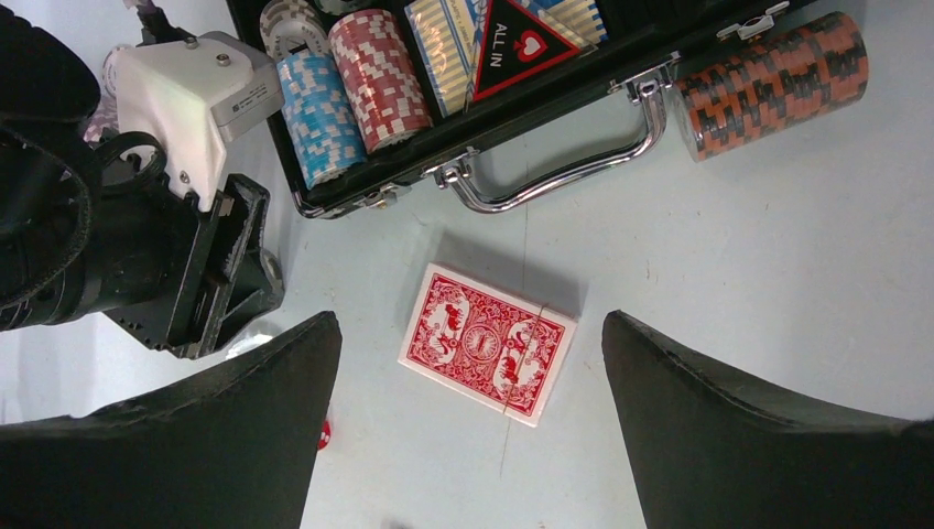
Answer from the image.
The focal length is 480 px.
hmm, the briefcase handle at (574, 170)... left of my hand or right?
right
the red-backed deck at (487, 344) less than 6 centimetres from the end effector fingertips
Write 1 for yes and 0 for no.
0
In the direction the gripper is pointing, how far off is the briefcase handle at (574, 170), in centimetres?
11.7
